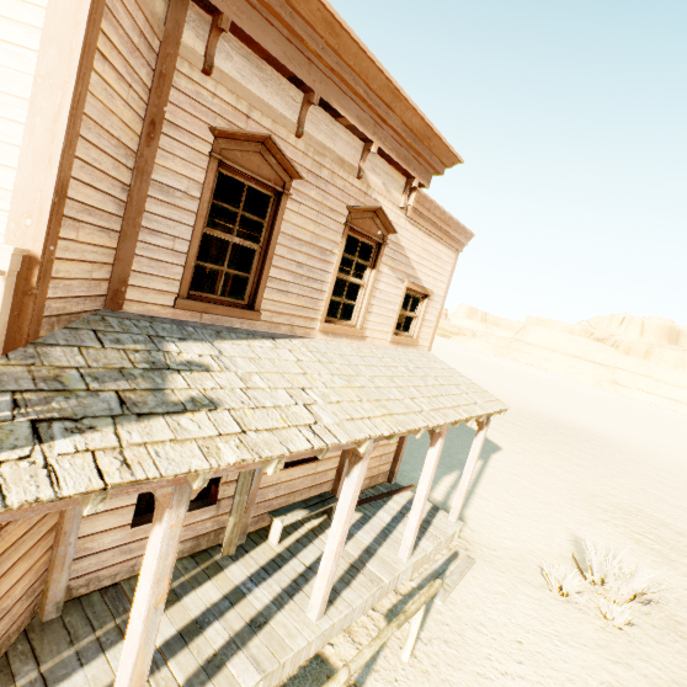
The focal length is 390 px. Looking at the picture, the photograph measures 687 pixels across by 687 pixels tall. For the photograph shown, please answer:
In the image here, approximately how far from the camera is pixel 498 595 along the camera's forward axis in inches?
306

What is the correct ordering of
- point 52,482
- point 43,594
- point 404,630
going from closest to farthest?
1. point 52,482
2. point 43,594
3. point 404,630

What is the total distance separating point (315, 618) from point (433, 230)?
7.29m

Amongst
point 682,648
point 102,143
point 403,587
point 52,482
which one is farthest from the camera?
point 682,648

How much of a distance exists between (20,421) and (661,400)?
9980cm

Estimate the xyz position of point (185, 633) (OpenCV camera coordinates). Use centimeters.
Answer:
(-188, 343, 474)

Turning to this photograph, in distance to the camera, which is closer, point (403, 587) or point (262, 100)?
point (262, 100)

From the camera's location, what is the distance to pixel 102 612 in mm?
4712

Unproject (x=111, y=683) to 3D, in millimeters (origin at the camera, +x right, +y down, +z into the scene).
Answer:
(-2326, 3403, 4010)

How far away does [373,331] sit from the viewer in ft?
26.2

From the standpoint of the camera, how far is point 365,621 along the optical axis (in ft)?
20.5

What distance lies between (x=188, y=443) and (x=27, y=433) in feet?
3.14

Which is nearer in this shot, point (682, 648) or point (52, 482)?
point (52, 482)

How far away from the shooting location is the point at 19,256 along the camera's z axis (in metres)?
2.81

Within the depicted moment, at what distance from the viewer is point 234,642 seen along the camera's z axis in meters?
4.79

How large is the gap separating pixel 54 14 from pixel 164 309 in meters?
2.69

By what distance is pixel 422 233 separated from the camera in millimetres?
8342

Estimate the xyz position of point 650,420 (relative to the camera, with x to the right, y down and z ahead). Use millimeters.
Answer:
(38111, 9487, 49392)

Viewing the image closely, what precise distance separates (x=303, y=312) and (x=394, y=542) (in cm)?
489

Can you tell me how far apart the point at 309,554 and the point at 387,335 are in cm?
437

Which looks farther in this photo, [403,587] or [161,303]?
[403,587]

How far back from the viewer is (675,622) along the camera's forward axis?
8513 mm

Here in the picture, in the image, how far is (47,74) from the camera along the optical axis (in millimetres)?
2711
